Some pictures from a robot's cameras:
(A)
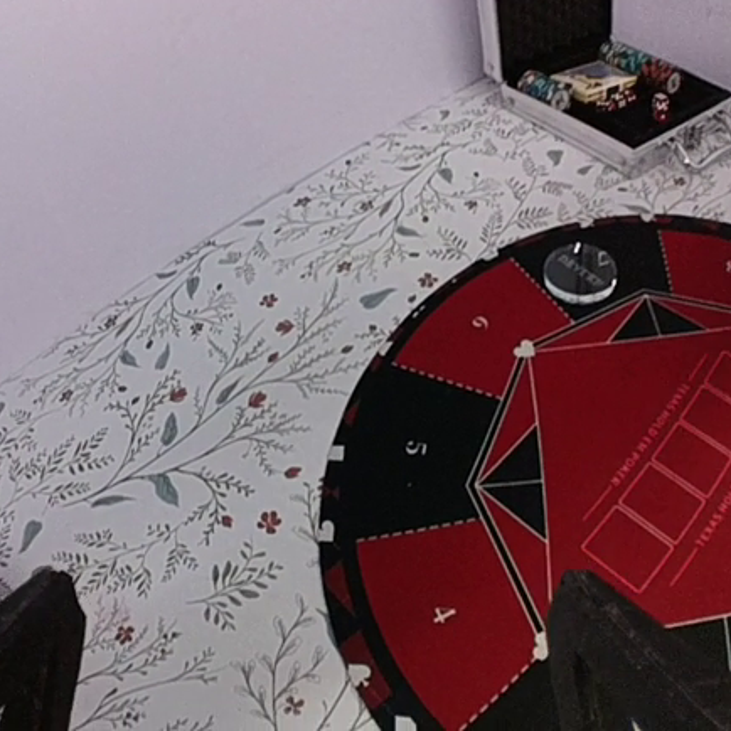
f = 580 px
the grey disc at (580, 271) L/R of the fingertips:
right
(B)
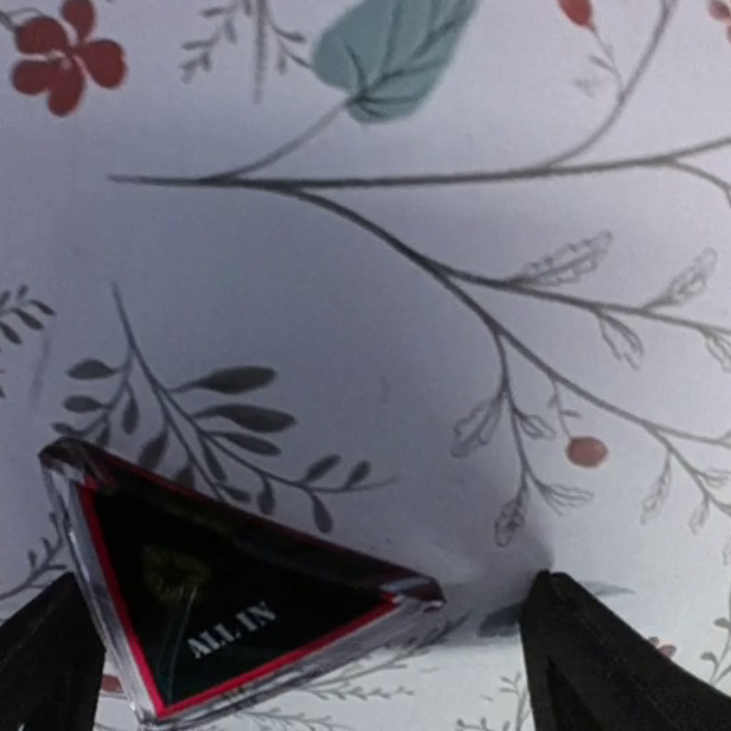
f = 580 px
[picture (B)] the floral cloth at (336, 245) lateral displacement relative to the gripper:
0.3 centimeters to the right
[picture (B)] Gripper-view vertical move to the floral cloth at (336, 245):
up
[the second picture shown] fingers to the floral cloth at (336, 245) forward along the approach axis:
1.4 centimeters
